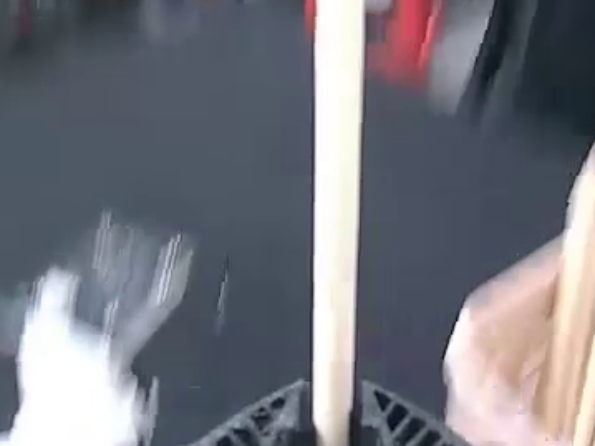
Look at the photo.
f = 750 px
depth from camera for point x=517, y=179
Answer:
~17.9 inches
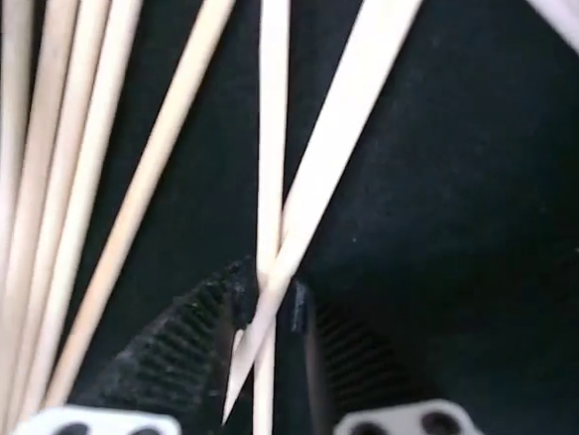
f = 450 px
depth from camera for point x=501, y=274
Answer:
~4.7 inches
